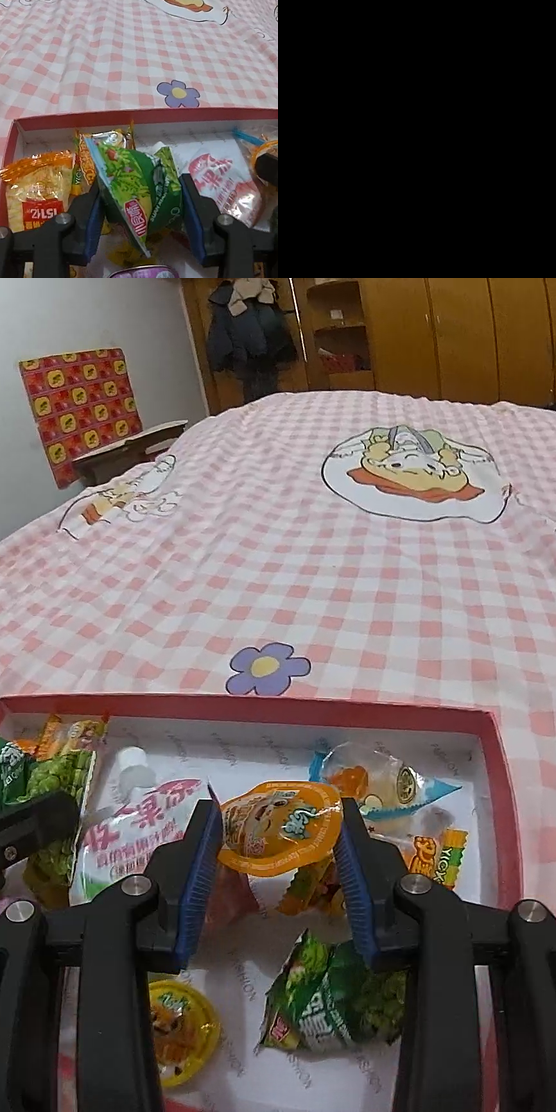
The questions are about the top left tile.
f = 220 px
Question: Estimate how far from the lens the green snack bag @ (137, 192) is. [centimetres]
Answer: 9.4 cm

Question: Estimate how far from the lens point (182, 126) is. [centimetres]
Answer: 18.6 cm

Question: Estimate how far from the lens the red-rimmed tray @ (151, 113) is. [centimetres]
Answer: 16.8 cm

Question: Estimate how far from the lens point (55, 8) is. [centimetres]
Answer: 33.1 cm

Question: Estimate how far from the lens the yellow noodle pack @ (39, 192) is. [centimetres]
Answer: 11.7 cm

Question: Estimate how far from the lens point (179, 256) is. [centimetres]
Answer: 13.7 cm

